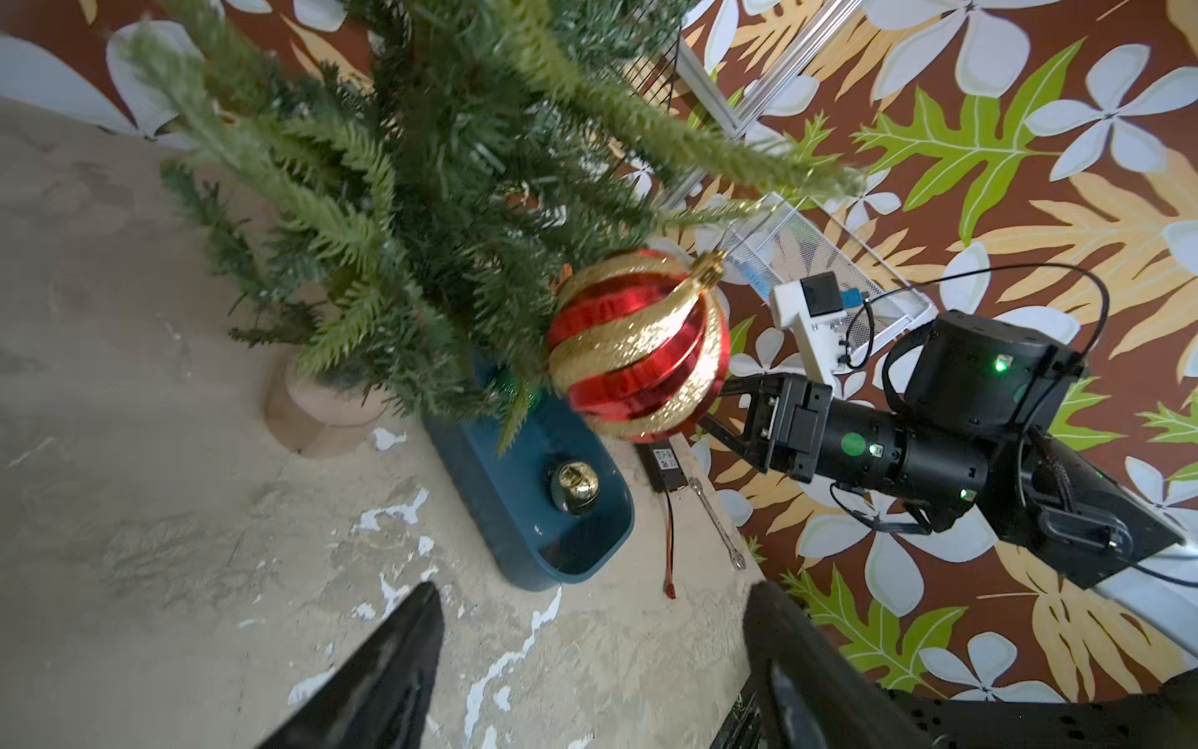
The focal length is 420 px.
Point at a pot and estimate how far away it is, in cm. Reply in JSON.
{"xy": [317, 416], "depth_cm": 30.6}
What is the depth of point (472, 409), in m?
0.212
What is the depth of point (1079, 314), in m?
0.529
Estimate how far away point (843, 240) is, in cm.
69.3
